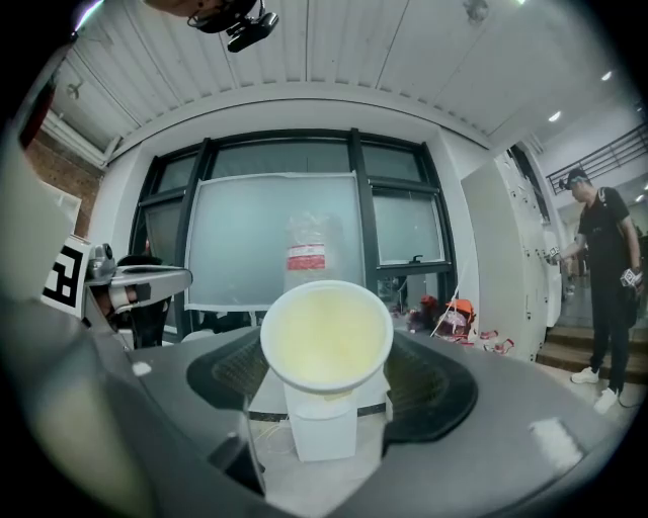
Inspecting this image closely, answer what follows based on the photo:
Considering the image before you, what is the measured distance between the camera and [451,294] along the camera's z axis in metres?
1.276

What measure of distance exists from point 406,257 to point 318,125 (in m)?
1.635

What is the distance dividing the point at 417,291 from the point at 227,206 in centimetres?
219.2

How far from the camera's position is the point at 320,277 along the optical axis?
59.4 centimetres

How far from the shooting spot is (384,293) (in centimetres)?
143.1

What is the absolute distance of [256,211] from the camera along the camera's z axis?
126.1 cm

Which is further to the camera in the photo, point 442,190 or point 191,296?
point 442,190

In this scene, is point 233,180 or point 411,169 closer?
point 233,180

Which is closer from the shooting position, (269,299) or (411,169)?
(269,299)

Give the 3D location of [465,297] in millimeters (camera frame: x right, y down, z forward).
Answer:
(1264, 383, 1076)

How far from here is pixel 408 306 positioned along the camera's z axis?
1.559 meters

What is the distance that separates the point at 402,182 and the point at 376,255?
801 millimetres

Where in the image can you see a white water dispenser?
[325,433]

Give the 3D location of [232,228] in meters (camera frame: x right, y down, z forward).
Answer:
(-0.832, -0.247, 1.224)

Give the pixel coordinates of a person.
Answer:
[609,273]

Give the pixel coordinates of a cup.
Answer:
[327,340]

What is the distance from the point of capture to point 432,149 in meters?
1.367

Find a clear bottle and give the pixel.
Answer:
(308, 248)

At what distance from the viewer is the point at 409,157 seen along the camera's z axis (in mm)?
1582

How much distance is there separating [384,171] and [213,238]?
186.1 cm

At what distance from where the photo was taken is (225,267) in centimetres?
118.0
